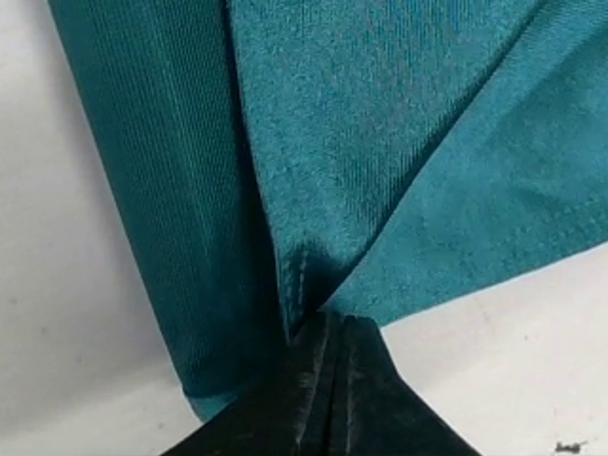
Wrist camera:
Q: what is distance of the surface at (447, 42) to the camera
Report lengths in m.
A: Approximately 0.136m
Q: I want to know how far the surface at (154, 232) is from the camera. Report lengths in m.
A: Approximately 0.132m
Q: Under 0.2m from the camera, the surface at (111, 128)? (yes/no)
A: Yes
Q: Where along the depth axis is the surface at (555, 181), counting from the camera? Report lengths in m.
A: Approximately 0.158m
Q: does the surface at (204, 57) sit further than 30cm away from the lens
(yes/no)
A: No
